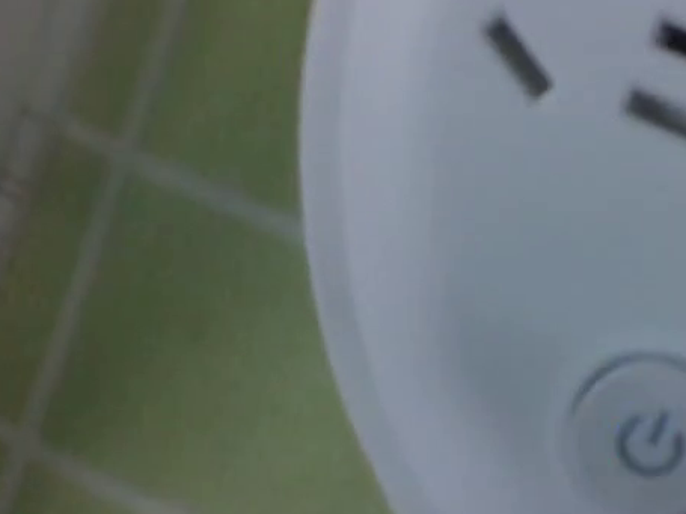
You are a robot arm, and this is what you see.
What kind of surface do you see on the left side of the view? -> Green tiles with pale grout lines
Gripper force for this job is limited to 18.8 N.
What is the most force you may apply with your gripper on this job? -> 18.8 N
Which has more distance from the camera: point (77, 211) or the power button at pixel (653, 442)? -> Point (77, 211) is further away.
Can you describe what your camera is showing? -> A blurry close-up shows part of a rounded white device with dark slots and a round button marked with a power symbol, against green tiles with pale lines.
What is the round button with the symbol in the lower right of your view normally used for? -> Turning the device on or off
